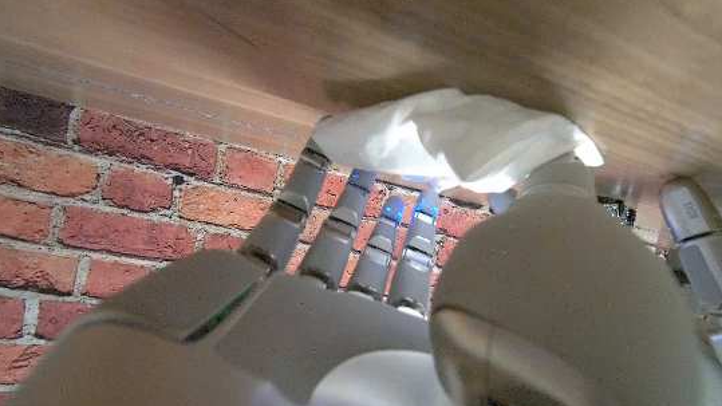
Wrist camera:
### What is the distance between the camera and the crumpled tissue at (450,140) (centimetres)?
9.6 centimetres

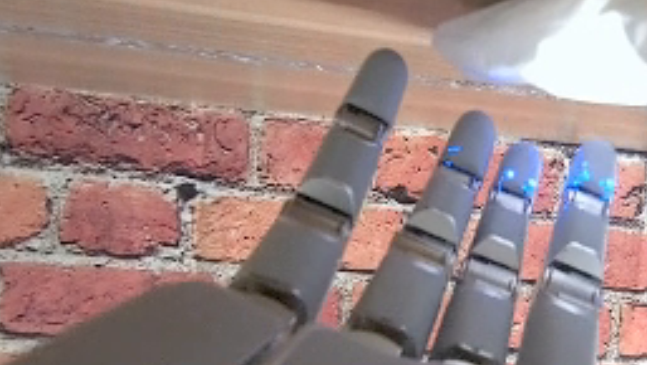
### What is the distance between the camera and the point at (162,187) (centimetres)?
57.2 centimetres

